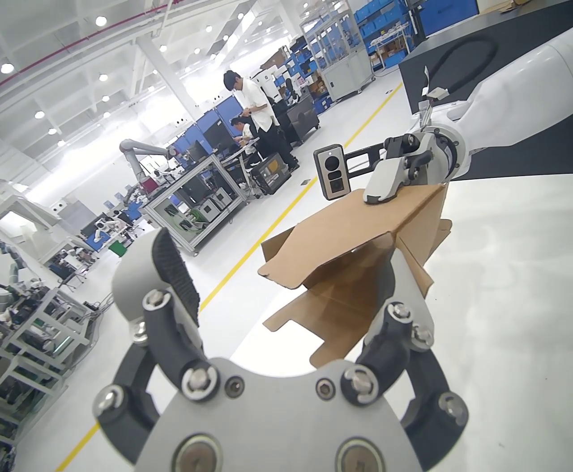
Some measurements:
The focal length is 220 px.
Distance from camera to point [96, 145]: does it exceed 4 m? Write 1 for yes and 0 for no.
1
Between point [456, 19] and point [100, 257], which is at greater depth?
My answer is point [100, 257].
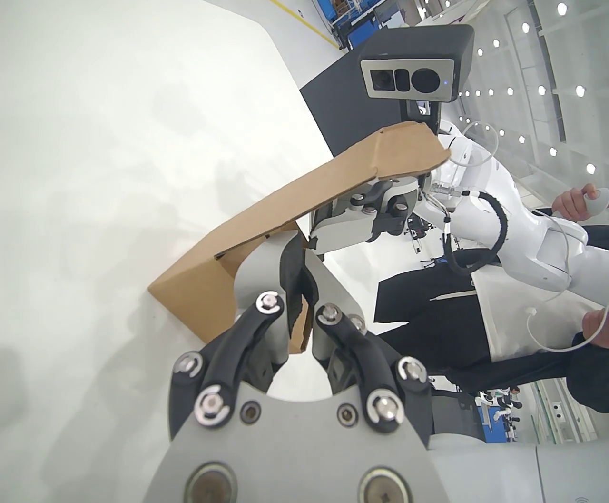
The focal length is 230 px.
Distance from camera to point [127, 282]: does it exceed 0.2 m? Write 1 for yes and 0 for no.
0
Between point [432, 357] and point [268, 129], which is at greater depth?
My answer is point [432, 357].
